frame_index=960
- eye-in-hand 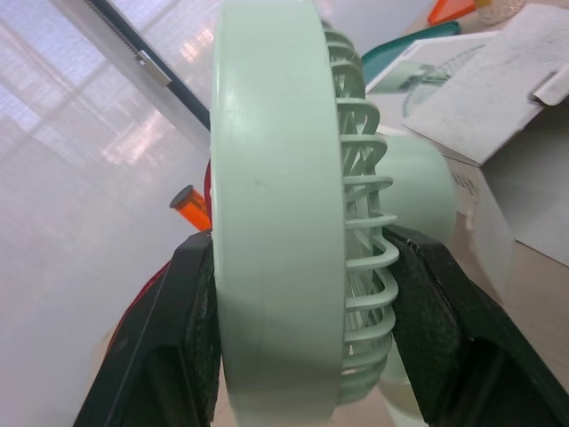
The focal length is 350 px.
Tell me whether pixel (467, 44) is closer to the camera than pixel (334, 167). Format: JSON {"value": false}
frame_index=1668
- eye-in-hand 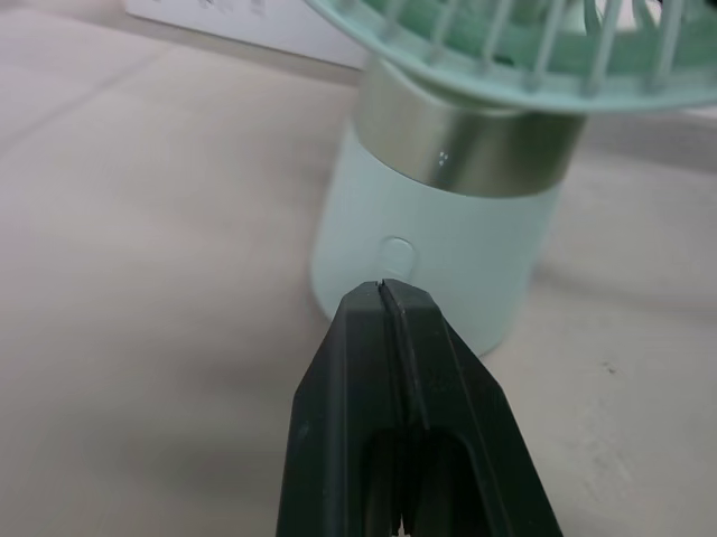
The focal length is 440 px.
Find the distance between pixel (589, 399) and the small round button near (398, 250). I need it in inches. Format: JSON {"value_in": 3}
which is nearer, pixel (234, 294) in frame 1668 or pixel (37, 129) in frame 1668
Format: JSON {"value": "pixel (234, 294) in frame 1668"}
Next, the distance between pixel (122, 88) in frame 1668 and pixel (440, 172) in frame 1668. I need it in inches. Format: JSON {"value_in": 9}
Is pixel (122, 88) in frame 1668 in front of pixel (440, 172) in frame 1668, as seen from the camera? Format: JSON {"value": false}
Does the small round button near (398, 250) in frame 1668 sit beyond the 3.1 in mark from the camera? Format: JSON {"value": true}
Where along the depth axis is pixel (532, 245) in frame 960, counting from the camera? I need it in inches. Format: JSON {"value_in": 10}
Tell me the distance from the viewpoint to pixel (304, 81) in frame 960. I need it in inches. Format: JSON {"value_in": 3}
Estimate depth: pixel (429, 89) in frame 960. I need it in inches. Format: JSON {"value_in": 14}
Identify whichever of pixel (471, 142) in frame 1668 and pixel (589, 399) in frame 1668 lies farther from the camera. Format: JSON {"value": "pixel (589, 399) in frame 1668"}
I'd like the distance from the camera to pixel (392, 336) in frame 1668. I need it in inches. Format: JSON {"value_in": 3}
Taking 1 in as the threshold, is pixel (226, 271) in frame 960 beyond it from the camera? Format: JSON {"value": true}
